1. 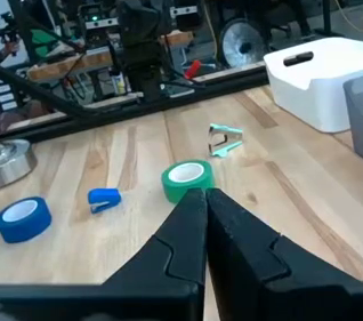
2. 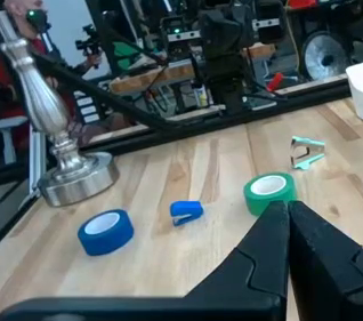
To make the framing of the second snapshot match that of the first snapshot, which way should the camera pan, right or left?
right
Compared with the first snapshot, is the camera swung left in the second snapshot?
yes
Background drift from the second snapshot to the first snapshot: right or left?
left
